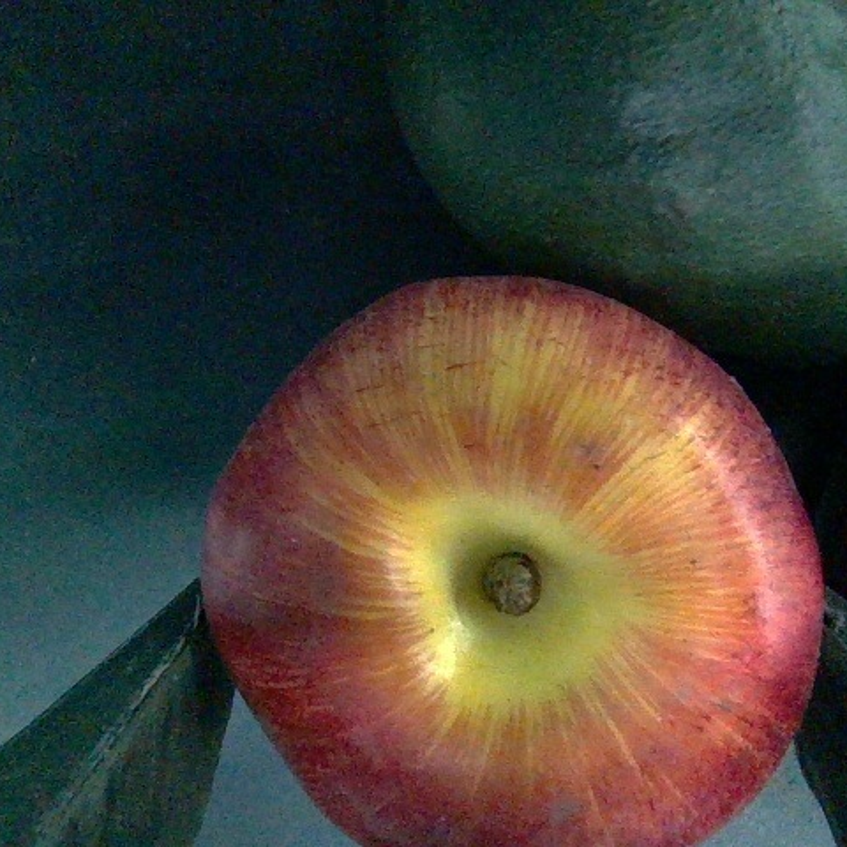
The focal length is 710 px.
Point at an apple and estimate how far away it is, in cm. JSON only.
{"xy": [512, 565], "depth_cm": 7.2}
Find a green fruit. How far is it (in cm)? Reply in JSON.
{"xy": [701, 159], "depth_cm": 8.4}
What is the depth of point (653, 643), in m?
0.070
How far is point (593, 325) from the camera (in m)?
0.073
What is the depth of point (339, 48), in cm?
14.0
